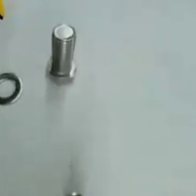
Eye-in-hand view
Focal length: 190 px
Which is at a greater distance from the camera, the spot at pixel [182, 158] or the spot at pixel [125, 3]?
The spot at pixel [125, 3]
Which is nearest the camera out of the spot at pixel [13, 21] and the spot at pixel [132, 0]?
The spot at pixel [13, 21]
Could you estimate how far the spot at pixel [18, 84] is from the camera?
18.8 cm
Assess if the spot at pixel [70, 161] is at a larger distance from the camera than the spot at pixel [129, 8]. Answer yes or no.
No
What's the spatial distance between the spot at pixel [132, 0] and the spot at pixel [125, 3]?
1.6 cm
